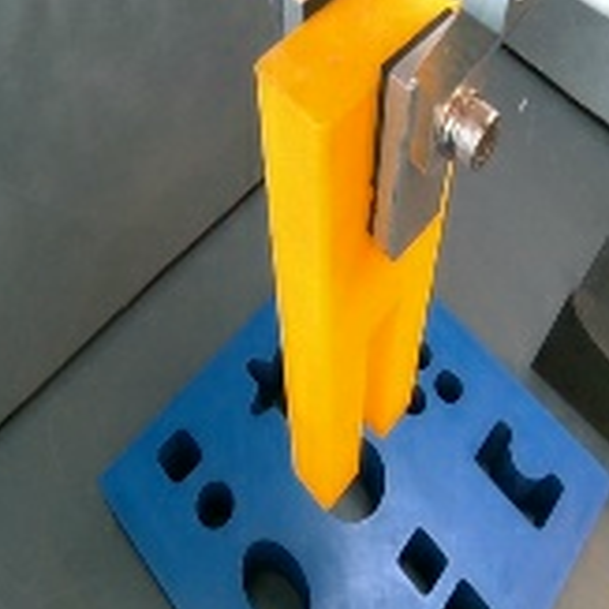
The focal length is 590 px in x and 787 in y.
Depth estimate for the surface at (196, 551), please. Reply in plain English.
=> The estimated depth of the surface at (196, 551) from the camera is 13.2 inches.
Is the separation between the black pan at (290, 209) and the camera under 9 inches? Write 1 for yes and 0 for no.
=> This photo doesn't show any black pan.
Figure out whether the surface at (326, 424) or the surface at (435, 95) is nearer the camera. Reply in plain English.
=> In this photo, of the surface at (435, 95) and the surface at (326, 424), the one closer to the camera is the surface at (435, 95).
